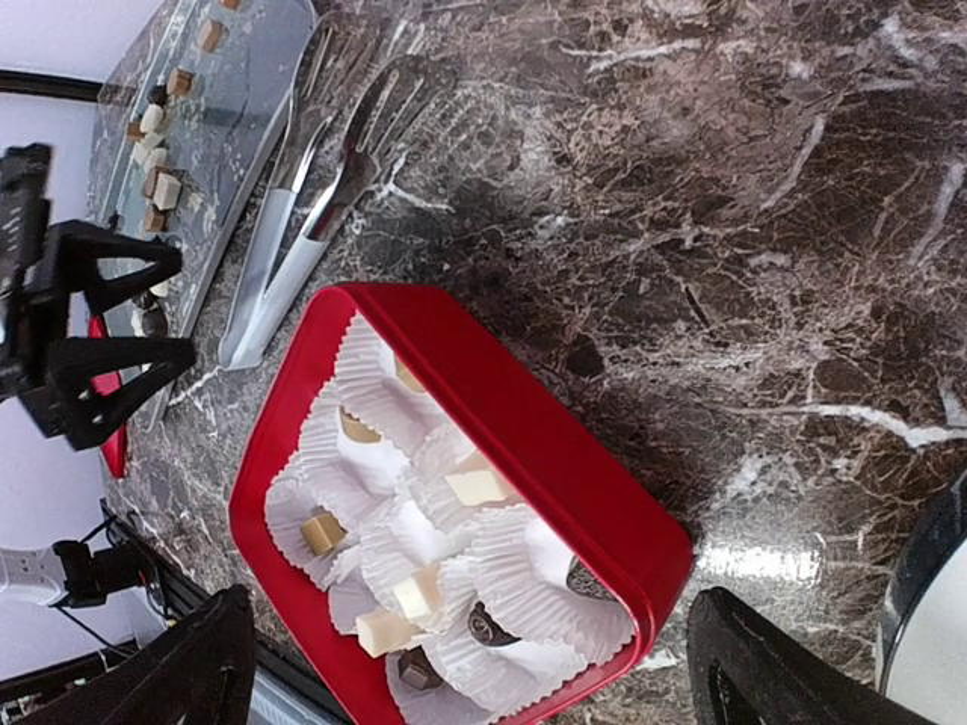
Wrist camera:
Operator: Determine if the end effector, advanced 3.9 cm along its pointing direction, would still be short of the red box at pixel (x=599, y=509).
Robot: Yes
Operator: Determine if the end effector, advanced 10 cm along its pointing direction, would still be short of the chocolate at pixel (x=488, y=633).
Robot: No
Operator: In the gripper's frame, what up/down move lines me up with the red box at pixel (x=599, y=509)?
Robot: Down: 2.6 cm
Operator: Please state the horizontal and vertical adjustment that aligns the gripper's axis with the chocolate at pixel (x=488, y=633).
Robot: Right: 0.8 cm, down: 11.8 cm
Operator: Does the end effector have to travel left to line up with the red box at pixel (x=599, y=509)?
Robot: No
